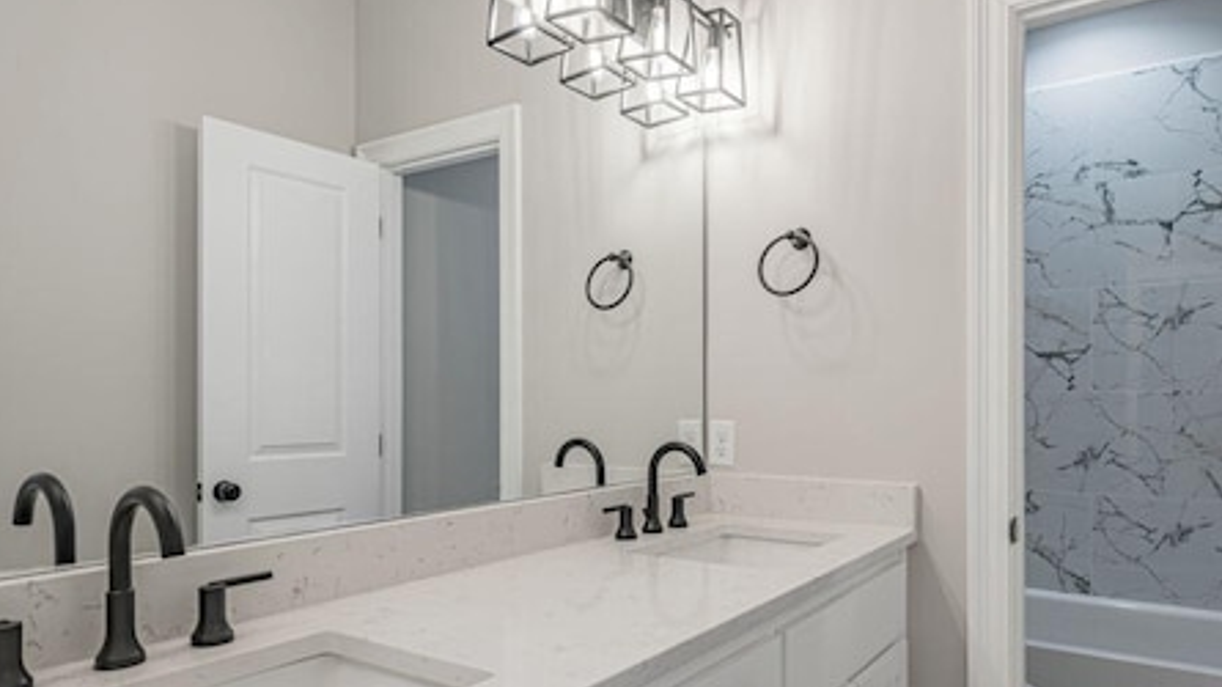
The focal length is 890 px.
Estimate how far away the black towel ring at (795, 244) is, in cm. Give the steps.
Opposite edges: (788, 229), (788, 298)
Real span ≈ 16.5 cm
Apparent span = 298 - 229 = 69 px
Depth = focal length · real span / apparent span = 890 · 16.5 / 69 = 212.8 cm
